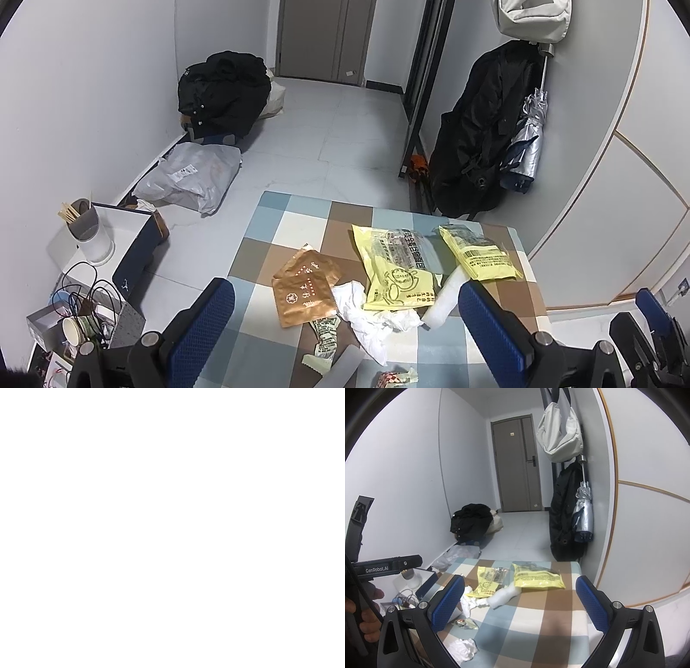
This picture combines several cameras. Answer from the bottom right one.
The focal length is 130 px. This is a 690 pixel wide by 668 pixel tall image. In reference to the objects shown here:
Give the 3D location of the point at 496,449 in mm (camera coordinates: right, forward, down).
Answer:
(-496, 2235, -1775)

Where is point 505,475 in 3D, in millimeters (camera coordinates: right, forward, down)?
(-324, 2463, -1250)

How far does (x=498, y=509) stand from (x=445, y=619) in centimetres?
282.9

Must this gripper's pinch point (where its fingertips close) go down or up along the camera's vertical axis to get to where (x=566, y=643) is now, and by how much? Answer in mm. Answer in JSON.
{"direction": "down", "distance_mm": 165}

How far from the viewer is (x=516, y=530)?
183.2cm

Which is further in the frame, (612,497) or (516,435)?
(516,435)

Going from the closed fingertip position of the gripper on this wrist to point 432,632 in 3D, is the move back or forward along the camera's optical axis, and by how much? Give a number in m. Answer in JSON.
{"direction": "back", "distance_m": 0.087}

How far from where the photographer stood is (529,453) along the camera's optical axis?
2159 mm

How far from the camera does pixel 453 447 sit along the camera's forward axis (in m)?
1.253

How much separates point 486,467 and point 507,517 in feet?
3.475

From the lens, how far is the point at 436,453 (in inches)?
40.23

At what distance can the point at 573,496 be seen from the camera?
47.7 centimetres

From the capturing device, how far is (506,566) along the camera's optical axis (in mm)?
429

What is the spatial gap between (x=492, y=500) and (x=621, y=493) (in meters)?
2.513

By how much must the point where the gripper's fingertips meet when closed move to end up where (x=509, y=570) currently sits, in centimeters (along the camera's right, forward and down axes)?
(-3.9, 27.9, 6.8)

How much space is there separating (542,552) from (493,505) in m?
1.710

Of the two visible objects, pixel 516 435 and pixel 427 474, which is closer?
pixel 427 474

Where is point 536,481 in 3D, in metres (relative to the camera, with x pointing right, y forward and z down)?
(0.292, 2.392, -1.073)

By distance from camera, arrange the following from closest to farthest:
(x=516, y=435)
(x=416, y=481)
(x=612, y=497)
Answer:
1. (x=612, y=497)
2. (x=416, y=481)
3. (x=516, y=435)

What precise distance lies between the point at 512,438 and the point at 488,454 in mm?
570

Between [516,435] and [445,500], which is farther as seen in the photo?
[516,435]

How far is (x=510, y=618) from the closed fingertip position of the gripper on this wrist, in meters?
0.194

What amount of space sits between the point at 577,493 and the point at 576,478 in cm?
6.7

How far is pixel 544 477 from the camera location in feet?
7.578

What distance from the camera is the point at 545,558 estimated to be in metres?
1.170

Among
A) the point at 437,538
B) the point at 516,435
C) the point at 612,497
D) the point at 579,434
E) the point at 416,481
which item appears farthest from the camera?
the point at 516,435

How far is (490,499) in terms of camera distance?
2.464 meters
